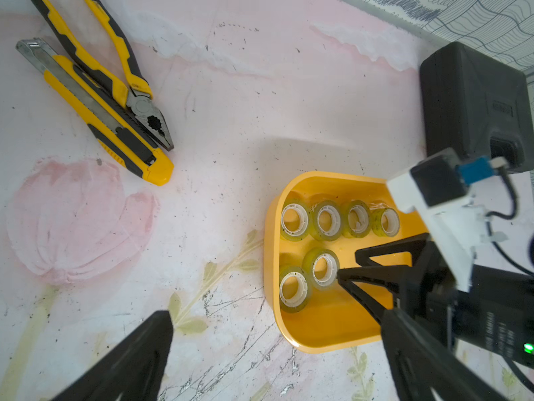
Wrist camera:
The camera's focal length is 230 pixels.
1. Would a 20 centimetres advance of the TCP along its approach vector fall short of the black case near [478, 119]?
yes
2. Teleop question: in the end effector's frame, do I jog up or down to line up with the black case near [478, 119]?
To aim directly at the black case near [478, 119], the end effector must shift, in its own frame, up.
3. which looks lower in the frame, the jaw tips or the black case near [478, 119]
The jaw tips are lower in the frame.
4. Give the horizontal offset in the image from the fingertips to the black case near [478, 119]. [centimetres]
32.3 centimetres right to line up with the black case near [478, 119].
